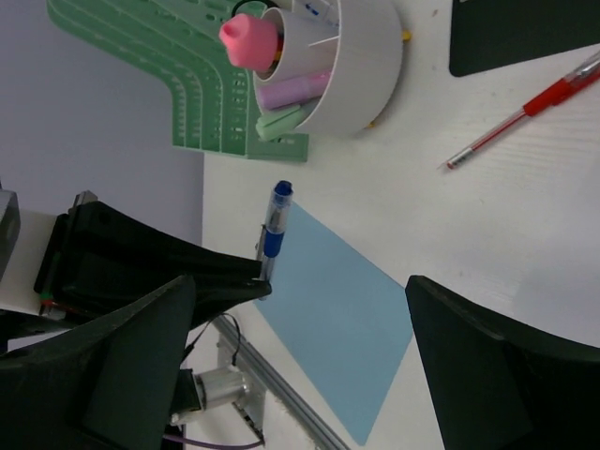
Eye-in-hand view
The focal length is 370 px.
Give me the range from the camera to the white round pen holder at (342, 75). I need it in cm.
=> Maybe 30.5 centimeters.
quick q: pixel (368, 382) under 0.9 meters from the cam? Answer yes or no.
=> yes
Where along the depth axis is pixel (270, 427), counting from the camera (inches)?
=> 24.5 inches.
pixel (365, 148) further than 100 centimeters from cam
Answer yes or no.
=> no
